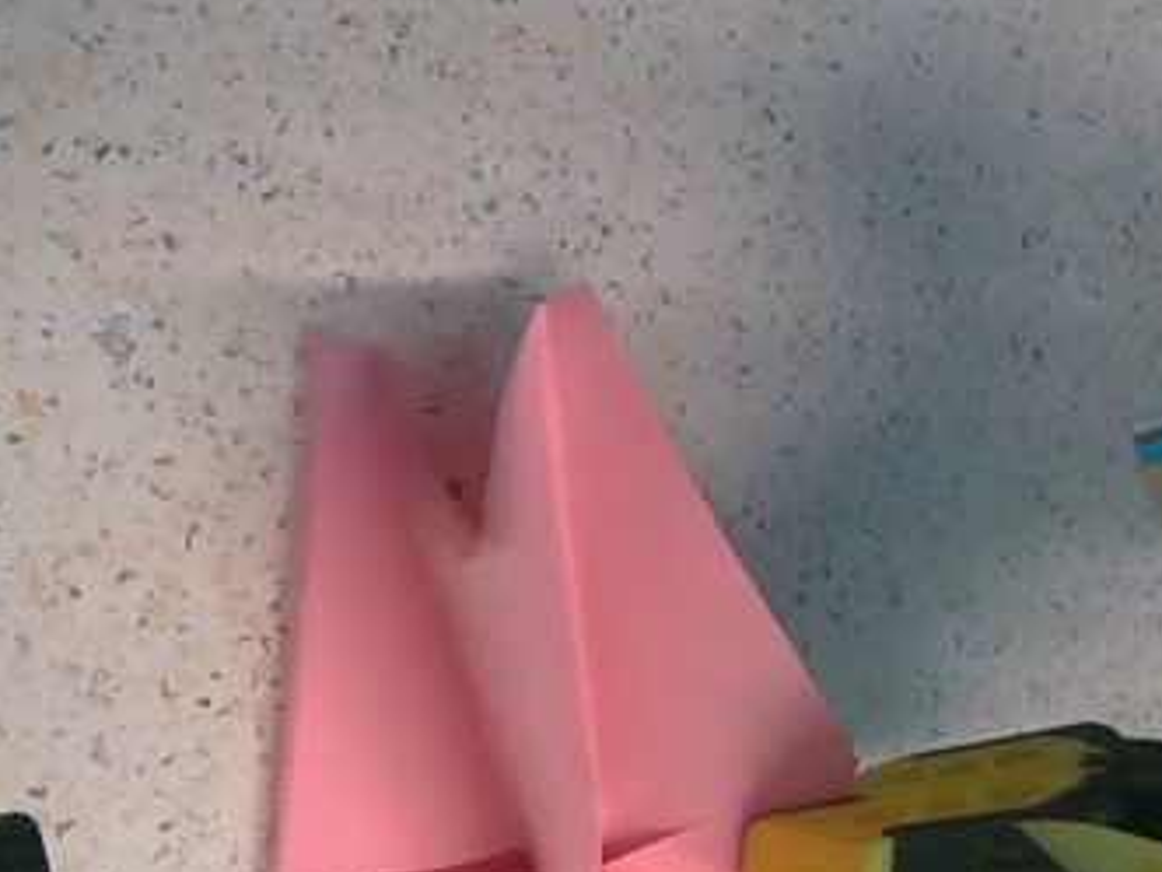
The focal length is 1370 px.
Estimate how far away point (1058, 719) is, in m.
0.367
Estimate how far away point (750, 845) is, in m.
0.262
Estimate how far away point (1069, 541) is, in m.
0.374
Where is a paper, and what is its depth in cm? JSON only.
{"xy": [547, 705], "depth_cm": 26.5}
